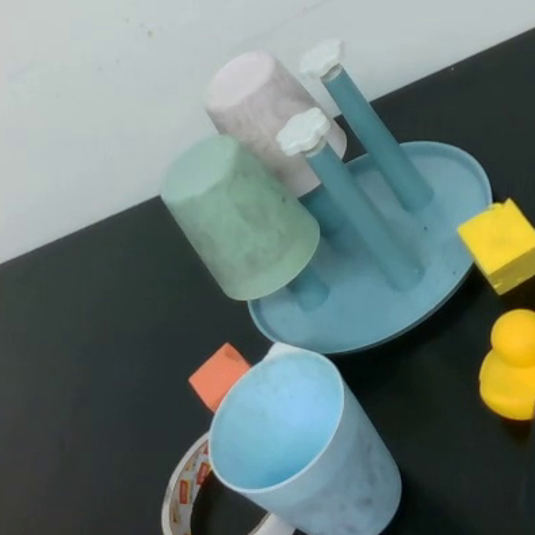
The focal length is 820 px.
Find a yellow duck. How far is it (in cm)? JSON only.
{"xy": [528, 363], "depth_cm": 35.5}
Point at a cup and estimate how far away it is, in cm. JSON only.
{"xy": [297, 444], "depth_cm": 37.6}
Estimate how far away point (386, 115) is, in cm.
57.6
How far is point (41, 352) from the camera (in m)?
0.62
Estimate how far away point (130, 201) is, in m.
0.72
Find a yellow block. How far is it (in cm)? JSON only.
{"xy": [501, 240], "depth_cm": 40.2}
